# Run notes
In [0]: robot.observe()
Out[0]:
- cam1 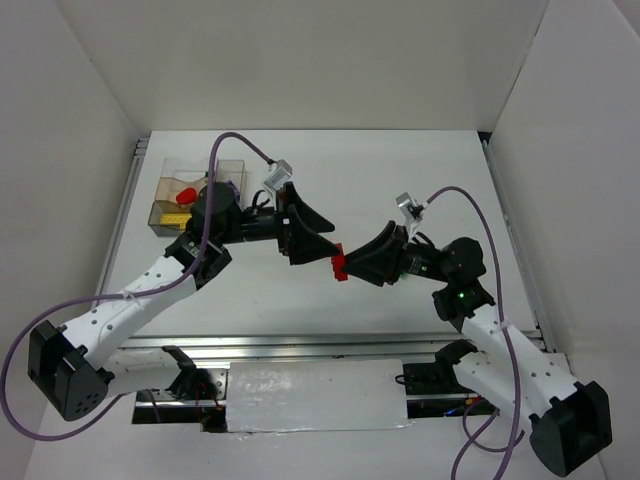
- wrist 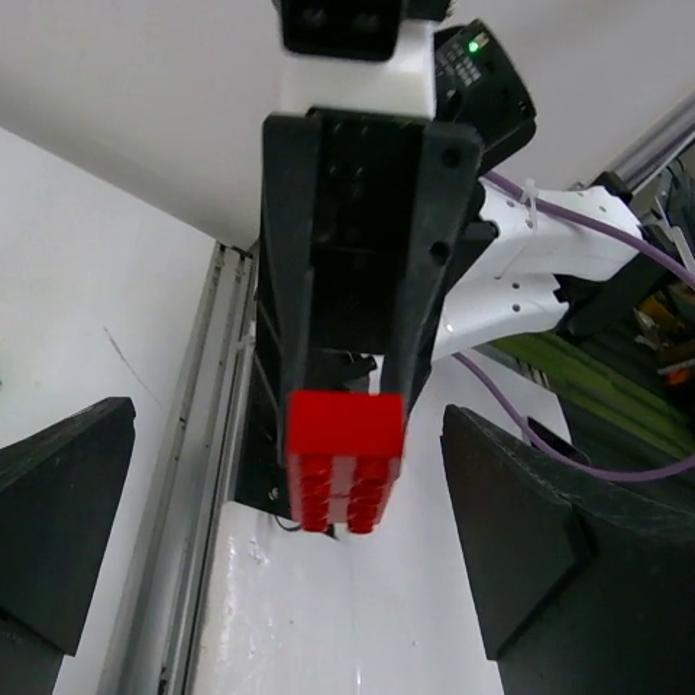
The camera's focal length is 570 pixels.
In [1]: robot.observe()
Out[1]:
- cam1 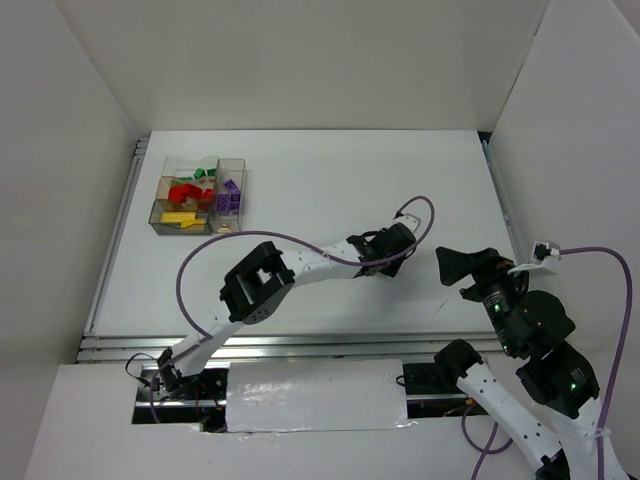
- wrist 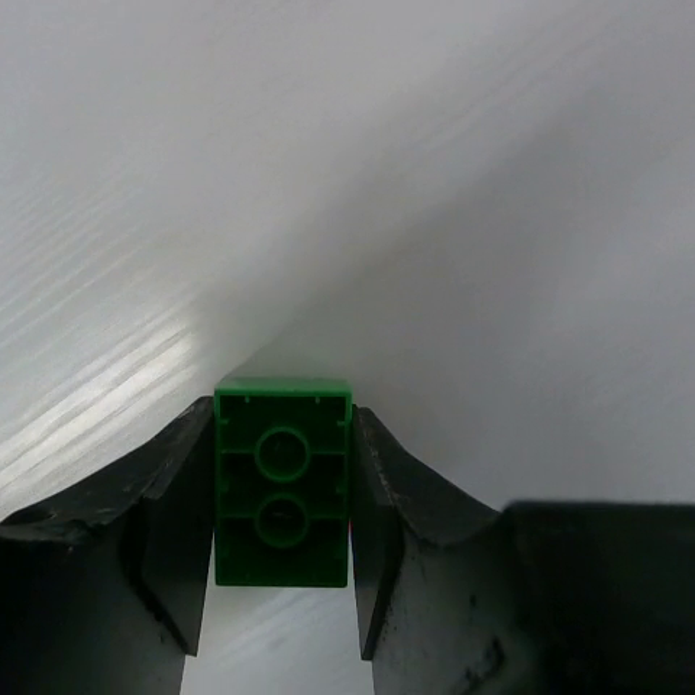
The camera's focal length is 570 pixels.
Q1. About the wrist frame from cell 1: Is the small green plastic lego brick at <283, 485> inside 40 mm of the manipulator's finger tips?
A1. Yes

